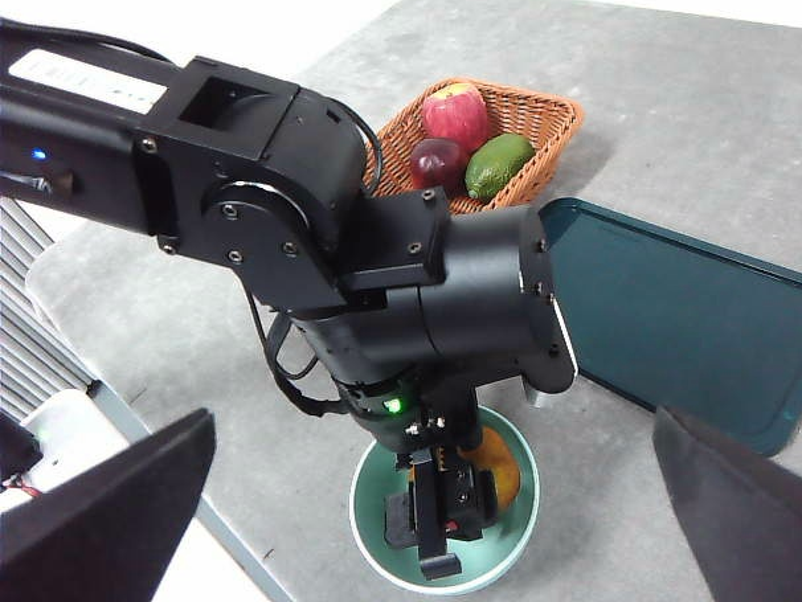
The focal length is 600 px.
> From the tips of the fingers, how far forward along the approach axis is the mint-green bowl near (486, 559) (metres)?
0.177 m
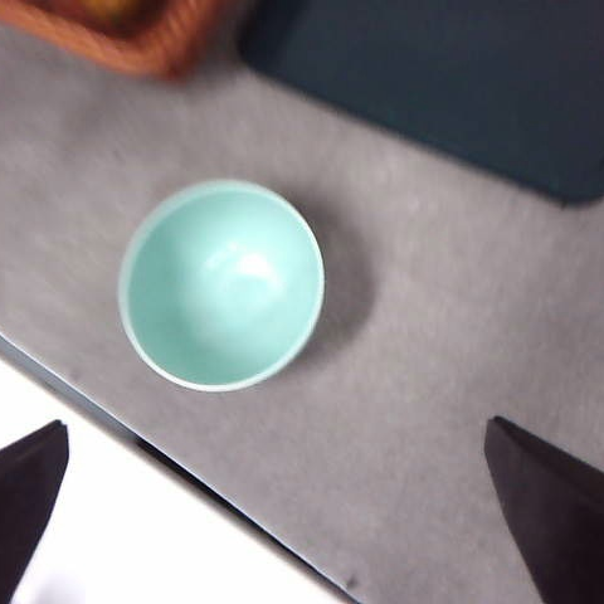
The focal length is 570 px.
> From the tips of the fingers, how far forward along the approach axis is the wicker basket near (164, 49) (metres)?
0.282 m
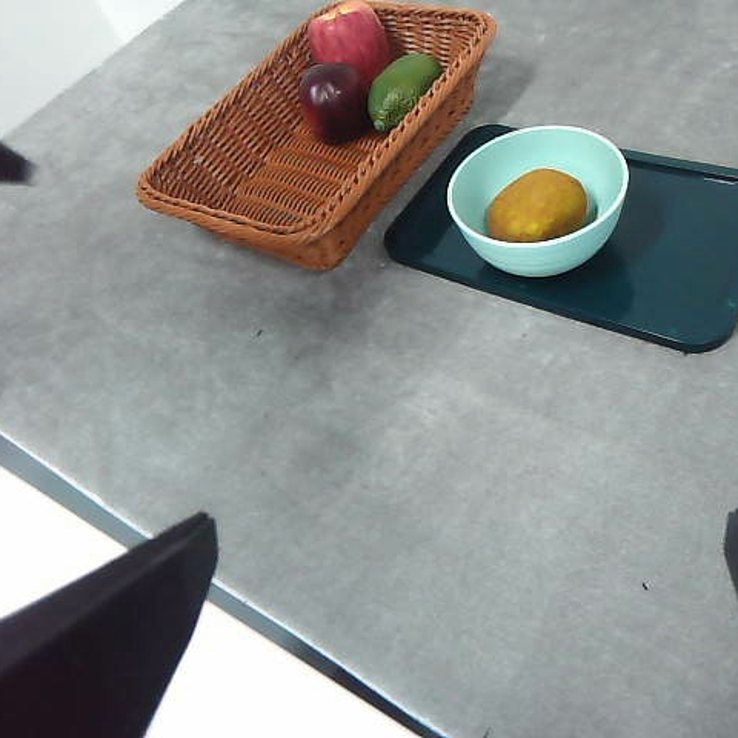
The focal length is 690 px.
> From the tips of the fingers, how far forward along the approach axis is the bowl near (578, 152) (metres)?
0.401 m
